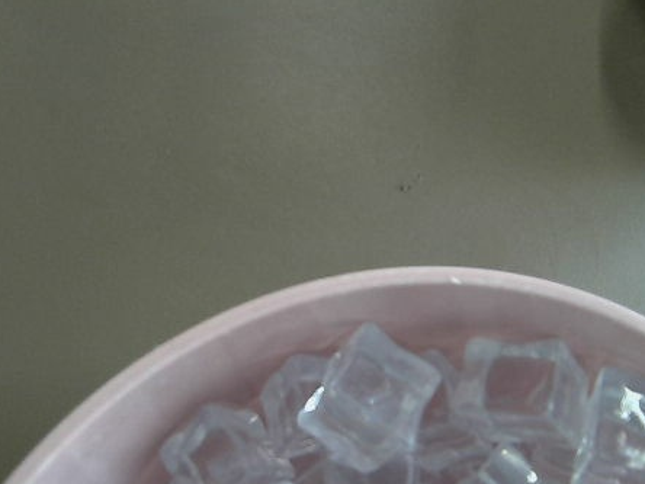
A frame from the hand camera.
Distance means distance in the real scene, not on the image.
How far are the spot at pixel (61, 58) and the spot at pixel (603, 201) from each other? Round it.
20 centimetres.

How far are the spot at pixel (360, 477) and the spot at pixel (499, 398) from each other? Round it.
4 centimetres.

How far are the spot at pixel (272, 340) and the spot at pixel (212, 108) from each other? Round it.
9 centimetres.

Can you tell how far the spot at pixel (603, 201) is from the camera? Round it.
26 centimetres.

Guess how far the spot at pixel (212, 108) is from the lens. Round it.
24 centimetres.

